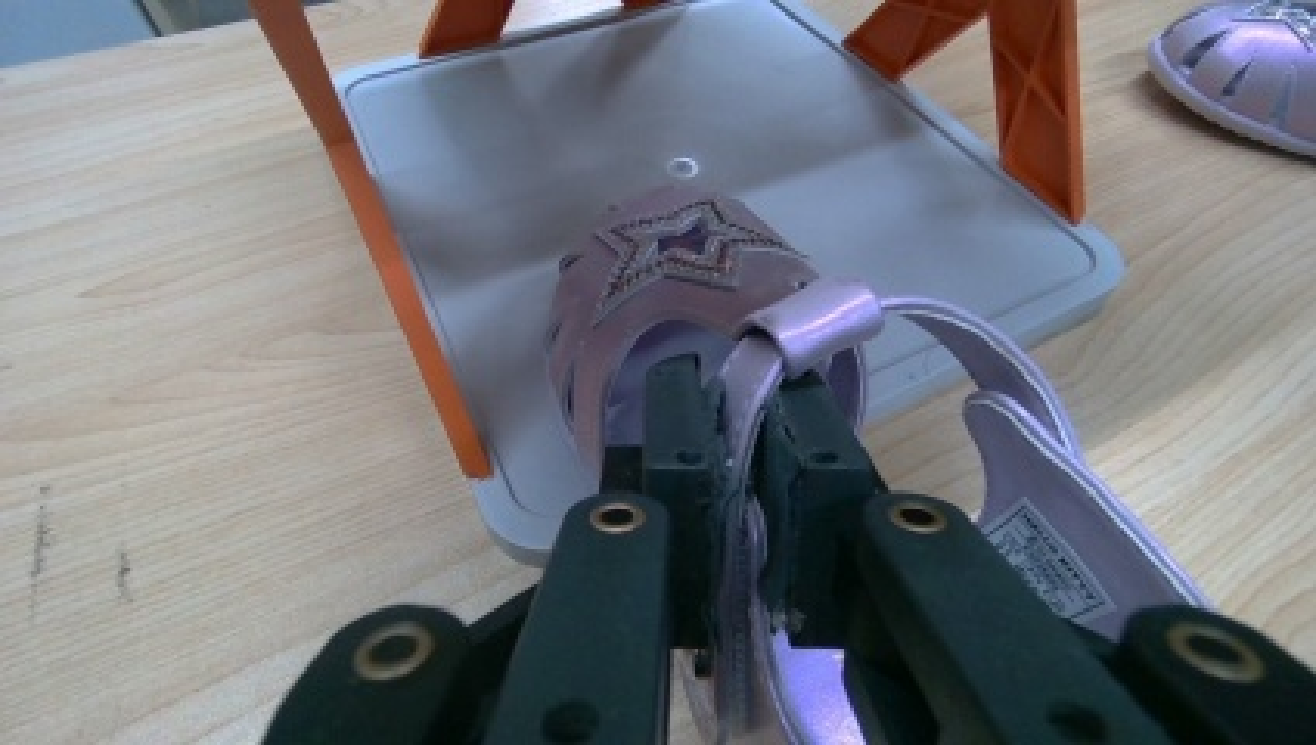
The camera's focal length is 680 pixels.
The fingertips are 8 cm off the table.
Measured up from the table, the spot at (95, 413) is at 0 cm.
